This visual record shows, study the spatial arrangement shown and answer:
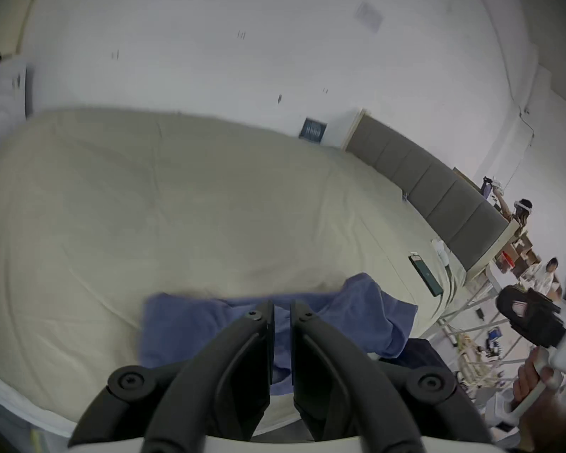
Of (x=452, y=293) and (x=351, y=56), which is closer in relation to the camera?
(x=452, y=293)

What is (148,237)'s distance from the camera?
32.5 centimetres

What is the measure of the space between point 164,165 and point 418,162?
1.144m

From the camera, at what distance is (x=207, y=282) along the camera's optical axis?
316 millimetres

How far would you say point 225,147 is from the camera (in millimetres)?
770

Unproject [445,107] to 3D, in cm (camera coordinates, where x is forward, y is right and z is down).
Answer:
(139.8, 172.5, -123.1)

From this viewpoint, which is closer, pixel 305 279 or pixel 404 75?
pixel 305 279

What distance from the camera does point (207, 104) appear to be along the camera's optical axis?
0.923 meters

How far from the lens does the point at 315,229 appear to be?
0.545 meters

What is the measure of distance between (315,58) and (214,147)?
2.779 feet

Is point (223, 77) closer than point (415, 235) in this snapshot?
No

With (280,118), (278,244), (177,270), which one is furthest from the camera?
(280,118)

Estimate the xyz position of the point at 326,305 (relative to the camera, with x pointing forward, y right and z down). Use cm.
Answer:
(34.2, 7.9, 14.4)

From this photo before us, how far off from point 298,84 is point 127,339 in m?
1.329

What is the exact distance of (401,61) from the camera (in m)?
1.003

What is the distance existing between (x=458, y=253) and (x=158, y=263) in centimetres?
107.9

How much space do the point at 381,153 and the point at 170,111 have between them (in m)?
1.261

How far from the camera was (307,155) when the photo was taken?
3.400ft

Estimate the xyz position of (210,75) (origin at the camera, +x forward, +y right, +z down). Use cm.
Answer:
(81.6, -38.9, -78.9)

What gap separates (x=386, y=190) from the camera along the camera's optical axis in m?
1.039

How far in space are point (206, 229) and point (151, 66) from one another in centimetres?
99.1

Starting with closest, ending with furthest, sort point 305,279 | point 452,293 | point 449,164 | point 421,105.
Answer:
1. point 305,279
2. point 452,293
3. point 421,105
4. point 449,164

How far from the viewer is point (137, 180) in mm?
417
